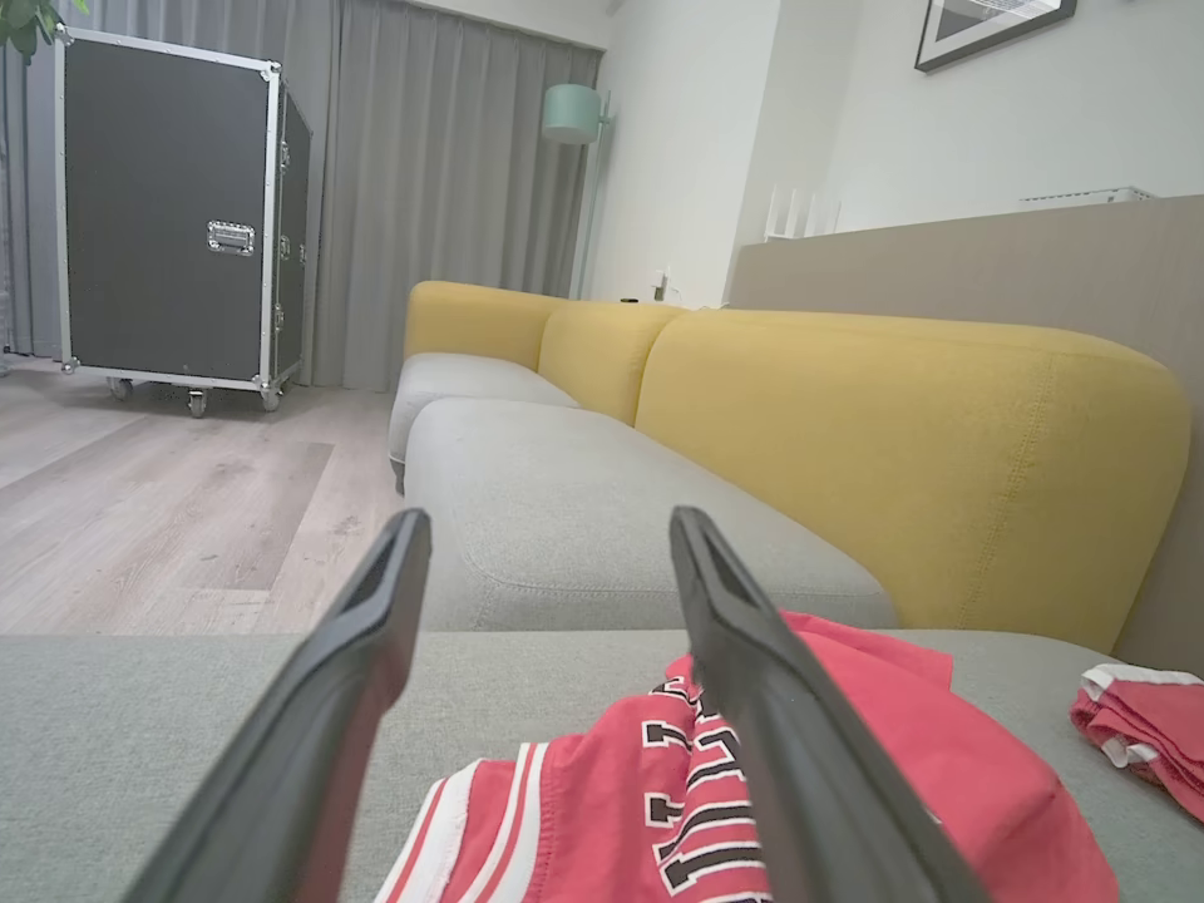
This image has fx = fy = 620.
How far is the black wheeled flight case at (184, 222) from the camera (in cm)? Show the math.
Physical size ≈ 119.4 cm
Opposite edges: (182, 47), (186, 394)
Size in pixels = √((186 - 182)² + (394 - 47)²) = 347 px
Distance from the camera = focal length × physical size / size in pixels = 620 × 119.4 / 347 = 213.3 cm
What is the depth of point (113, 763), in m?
0.274
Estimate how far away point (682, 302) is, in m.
2.207
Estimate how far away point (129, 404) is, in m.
2.393
